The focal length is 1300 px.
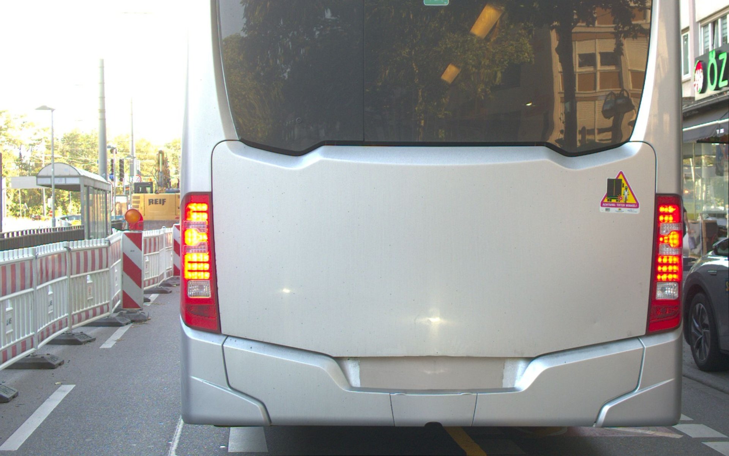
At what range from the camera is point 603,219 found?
20.7ft

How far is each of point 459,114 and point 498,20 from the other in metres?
0.49

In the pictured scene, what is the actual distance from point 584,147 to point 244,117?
164cm

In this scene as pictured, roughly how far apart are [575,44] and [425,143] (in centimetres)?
86

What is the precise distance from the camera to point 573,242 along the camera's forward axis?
20.5 ft

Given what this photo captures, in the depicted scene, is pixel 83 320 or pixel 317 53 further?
pixel 83 320

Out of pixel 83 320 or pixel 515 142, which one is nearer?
pixel 515 142

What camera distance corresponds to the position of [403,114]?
6.26m

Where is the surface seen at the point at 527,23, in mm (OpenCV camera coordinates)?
(792, -947, 6224)

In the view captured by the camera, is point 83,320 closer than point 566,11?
No

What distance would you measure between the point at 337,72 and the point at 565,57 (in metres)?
1.11

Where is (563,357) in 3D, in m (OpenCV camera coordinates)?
(0.97, 0.64, 6.27)

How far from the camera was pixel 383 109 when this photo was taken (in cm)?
625

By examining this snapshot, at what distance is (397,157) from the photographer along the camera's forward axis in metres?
6.27

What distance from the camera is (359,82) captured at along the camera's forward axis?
628cm

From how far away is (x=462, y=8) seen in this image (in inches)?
248

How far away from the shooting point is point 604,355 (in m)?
6.29

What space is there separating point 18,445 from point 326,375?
281 centimetres

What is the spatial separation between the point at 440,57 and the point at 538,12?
523 mm

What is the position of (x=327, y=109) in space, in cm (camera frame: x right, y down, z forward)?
(-17, -55, 626)

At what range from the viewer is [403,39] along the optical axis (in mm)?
6283
